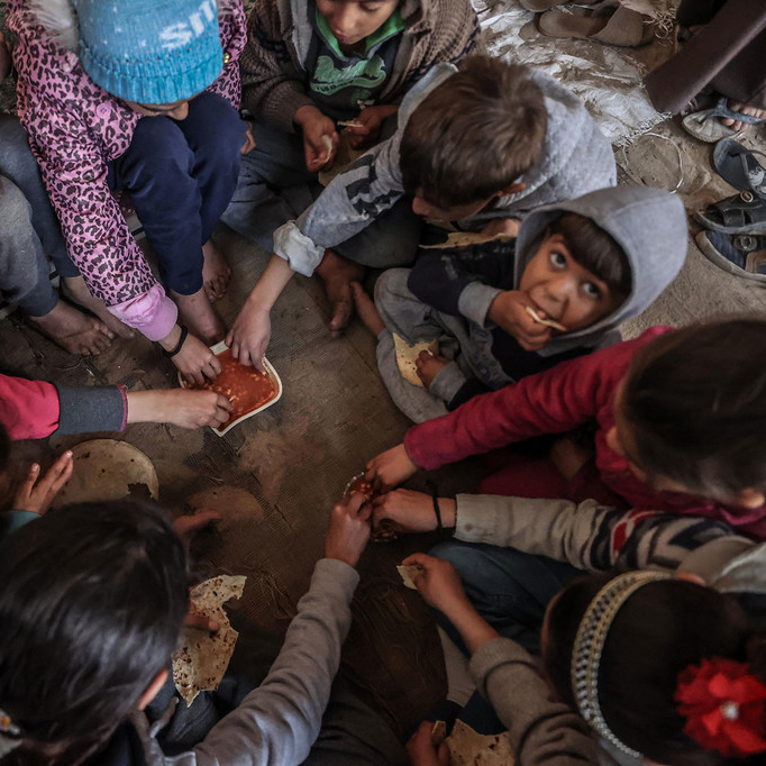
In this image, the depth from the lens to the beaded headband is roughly 69 centimetres.
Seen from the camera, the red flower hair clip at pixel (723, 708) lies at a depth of 61 centimetres.
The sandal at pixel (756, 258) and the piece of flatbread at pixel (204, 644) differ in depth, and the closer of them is the piece of flatbread.
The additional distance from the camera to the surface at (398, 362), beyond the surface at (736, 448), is 45 centimetres.
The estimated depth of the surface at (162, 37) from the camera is 85 centimetres.
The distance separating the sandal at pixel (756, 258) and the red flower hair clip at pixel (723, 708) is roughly 88 centimetres.
